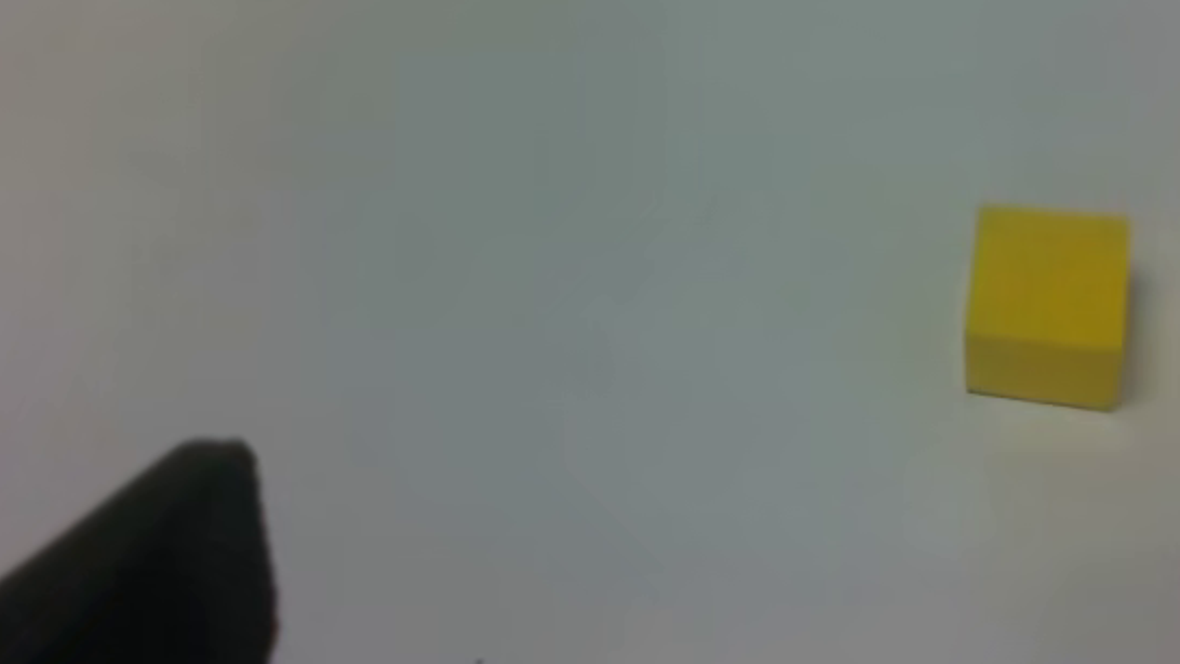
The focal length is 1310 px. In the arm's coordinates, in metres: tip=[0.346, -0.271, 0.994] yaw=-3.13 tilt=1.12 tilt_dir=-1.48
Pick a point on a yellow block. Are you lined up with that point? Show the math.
Yellow block: pixel (1051, 306)
Where the gripper would land if it went straight down: below the picture
Gap right in the picture ≈ 0.077 m
Gap up in the picture ≈ 0.142 m
Picture right, in the arm's axes = (cos(yaw), sin(yaw)) = (cos(-3.13), sin(-3.13)) = (-1.000, -0.012)
Picture up, in the arm's axes = (-sin(yaw), cos(yaw)) = (0.012, -1.000)
Move = gap right × picture right + gap up × picture up = 0.077 × (-1.000, -0.012) + 0.142 × (0.012, -1.000) = (-0.075, -0.143) m
New position = tip + move = (0.346, -0.271) + (-0.075, -0.143) = (0.271, -0.414) m
Length of the move = √((-0.075)² + (-0.143)²) = 0.161 m
Lined up (within 0.02 m)? 0.161 ≥ 0.02, so no
